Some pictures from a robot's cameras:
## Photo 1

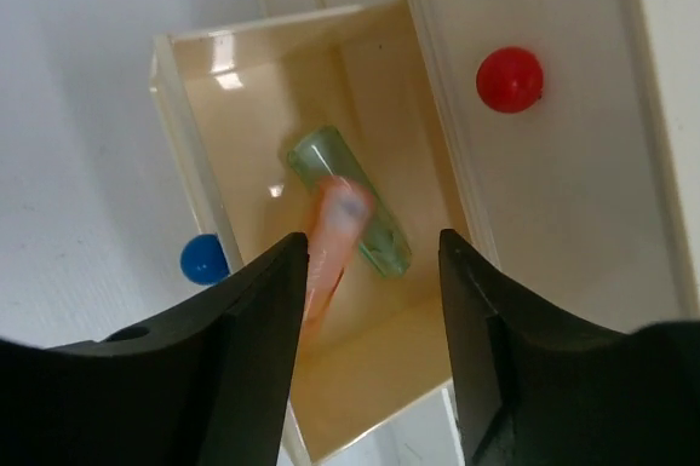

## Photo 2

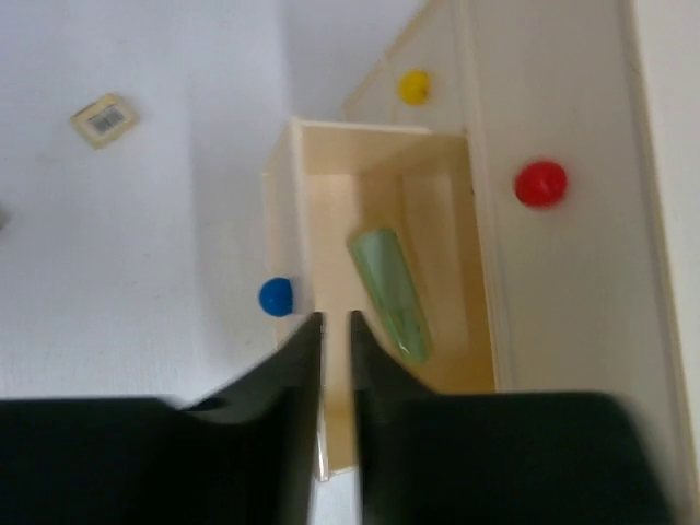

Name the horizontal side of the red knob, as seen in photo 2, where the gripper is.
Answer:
Left.
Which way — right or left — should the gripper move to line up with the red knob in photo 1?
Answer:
Right.
